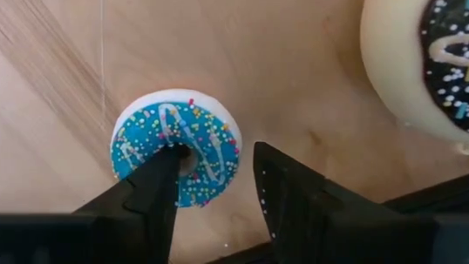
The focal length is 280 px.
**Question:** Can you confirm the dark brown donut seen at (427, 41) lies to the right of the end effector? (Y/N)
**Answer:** Y.

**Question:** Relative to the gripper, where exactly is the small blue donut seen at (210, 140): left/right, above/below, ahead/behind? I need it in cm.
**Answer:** Left 0.5 cm, up 1.2 cm, back 1.2 cm.

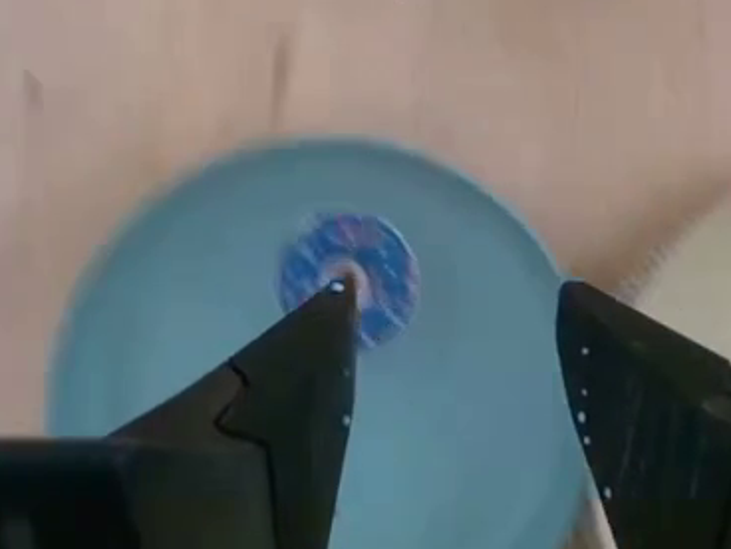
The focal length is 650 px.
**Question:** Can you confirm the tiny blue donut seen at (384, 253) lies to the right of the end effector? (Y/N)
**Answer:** N.

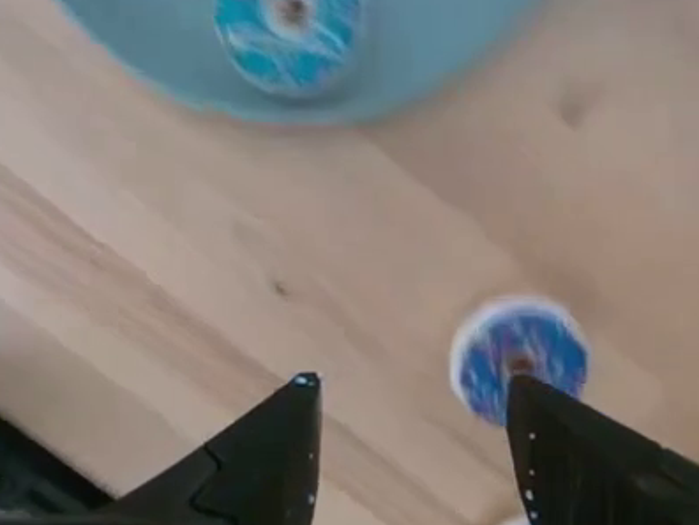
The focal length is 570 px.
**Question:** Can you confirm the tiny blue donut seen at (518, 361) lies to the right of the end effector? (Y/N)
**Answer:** Y.

